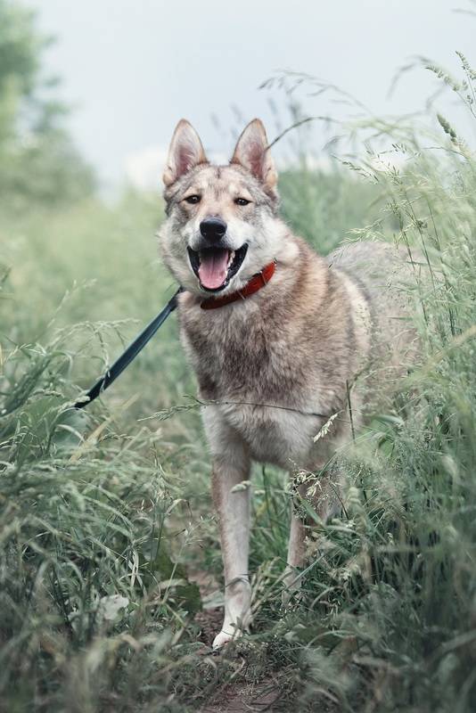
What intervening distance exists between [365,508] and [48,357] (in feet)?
3.57

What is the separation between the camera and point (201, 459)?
4.16 meters

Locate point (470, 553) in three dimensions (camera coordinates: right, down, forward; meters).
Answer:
(0.56, 0.48, 1.87)

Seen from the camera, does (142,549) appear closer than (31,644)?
No

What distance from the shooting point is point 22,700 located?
1696 millimetres

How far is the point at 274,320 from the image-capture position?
3.13 m

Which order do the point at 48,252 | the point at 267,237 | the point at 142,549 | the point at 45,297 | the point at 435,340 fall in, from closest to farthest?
1. the point at 435,340
2. the point at 142,549
3. the point at 267,237
4. the point at 45,297
5. the point at 48,252

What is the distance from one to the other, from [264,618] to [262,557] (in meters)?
0.67

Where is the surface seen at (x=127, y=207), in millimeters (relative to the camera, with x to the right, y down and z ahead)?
(-1783, -2418, 12578)

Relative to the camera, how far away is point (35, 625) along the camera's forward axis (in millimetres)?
1943

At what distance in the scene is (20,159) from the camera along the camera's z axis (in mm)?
18438

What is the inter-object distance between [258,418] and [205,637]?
875mm

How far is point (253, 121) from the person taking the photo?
11.1 feet

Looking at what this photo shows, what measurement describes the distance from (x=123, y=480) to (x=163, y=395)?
1941 mm

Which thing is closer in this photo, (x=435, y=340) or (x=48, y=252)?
(x=435, y=340)

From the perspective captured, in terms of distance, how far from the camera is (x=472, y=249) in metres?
2.29

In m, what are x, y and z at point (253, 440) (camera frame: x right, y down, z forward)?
(0.06, 0.33, 3.09)

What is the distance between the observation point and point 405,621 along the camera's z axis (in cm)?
190

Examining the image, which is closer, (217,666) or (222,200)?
(217,666)

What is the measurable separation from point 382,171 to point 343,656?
140 centimetres

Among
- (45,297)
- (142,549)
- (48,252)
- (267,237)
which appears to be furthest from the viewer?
(48,252)

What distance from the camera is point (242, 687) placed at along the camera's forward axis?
95.8 inches

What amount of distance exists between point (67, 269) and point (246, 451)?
6872mm
